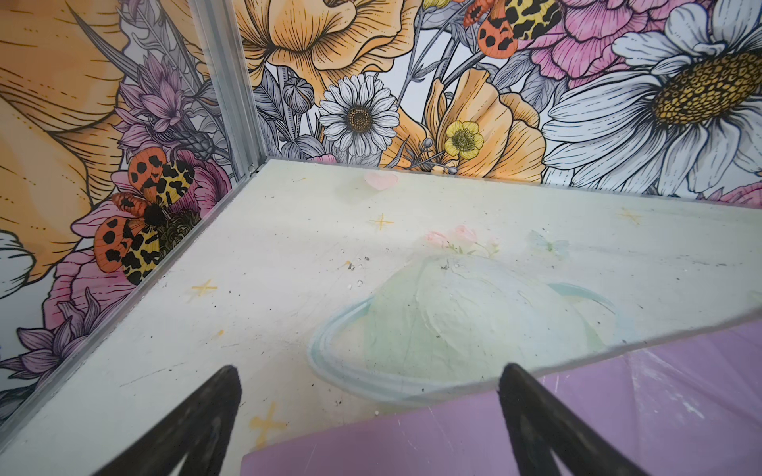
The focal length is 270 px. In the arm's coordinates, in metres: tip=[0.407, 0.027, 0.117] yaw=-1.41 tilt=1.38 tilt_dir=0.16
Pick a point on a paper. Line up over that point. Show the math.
Paper: pixel (453, 432)
Where the gripper would land: (365, 470)
Gap right in the picture ≈ 0.057 m
Gap up in the picture ≈ 0.018 m
Picture right, in the arm's axes = (cos(yaw), sin(yaw)) = (cos(-1.41), sin(-1.41)) = (0.160, -0.987)
Picture up, in the arm's axes = (-sin(yaw), cos(yaw)) = (0.987, 0.160)
Move = gap right × picture right + gap up × picture up = 0.057 × (0.160, -0.987) + 0.018 × (0.987, 0.160) = (0.027, -0.053) m
New position = tip + move = (0.407, 0.027) + (0.027, -0.053) = (0.434, -0.026) m
Distance to move = √(0.027² + (-0.053)²) = 0.059 m
Already lined up (within 0.02 m)? 0.059 ≥ 0.02, so no
